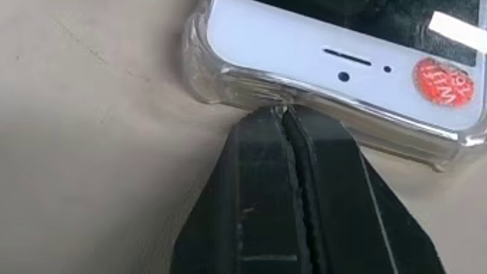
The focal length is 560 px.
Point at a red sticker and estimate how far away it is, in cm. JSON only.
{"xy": [444, 83], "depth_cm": 10.3}
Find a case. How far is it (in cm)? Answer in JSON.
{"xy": [216, 80], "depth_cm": 10.0}
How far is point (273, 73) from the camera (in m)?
0.099
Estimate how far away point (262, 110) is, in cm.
9.8
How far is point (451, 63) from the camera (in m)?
0.106
